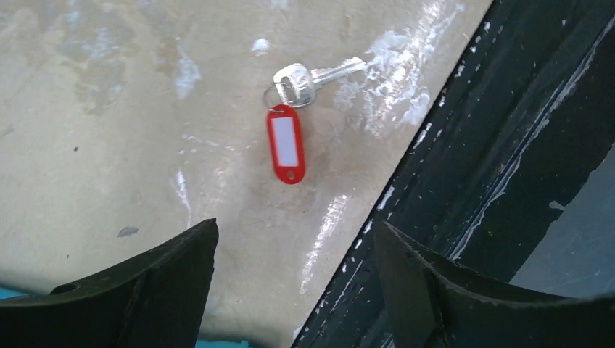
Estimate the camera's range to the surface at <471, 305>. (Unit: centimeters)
6.2

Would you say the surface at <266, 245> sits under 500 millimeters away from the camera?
Yes

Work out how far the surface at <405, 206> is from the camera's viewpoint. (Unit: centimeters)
20.7

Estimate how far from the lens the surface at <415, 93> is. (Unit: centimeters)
19.0

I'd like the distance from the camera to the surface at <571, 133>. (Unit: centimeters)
19.0

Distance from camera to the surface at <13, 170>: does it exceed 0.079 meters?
Yes

